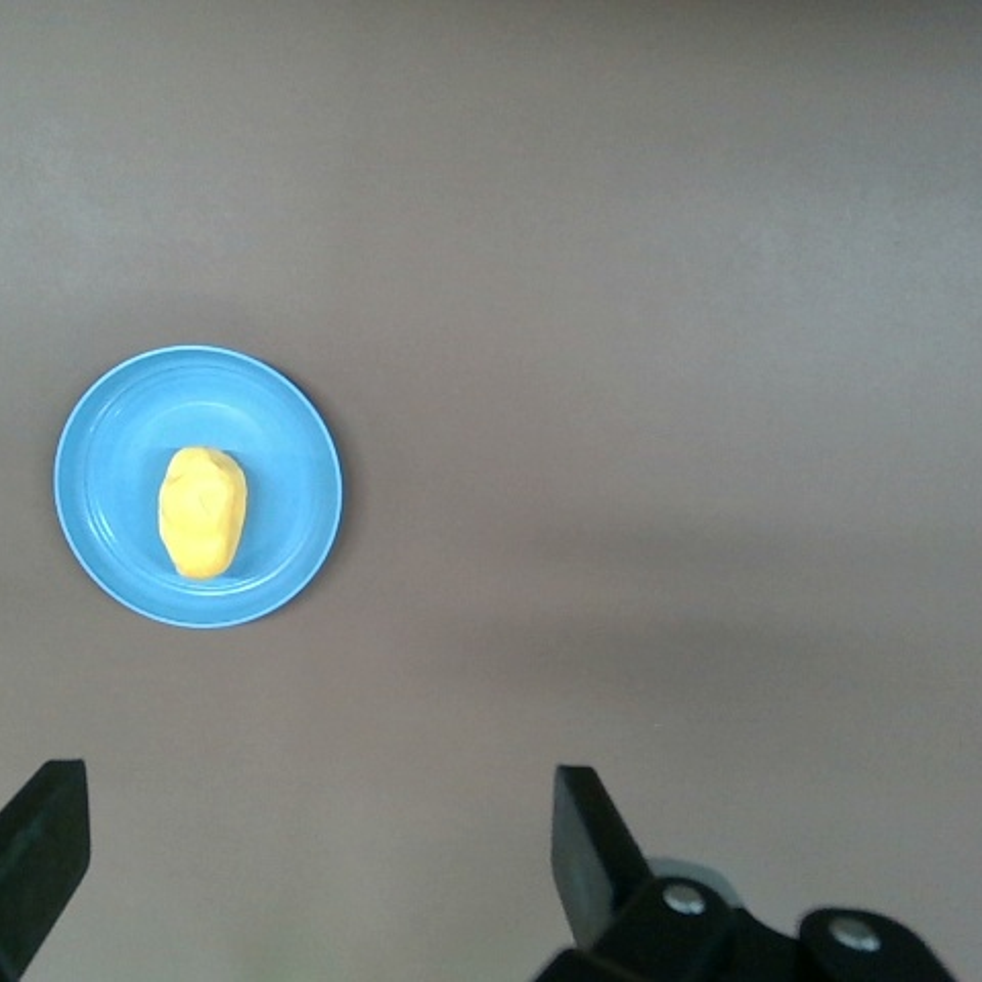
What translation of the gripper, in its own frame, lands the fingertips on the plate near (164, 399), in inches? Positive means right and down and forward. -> -5.4, -3.1, 15.8
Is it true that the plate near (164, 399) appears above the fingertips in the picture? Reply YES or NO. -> YES.
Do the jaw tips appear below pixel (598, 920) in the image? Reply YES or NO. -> NO.
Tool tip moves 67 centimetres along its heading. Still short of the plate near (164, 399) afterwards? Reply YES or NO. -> NO.
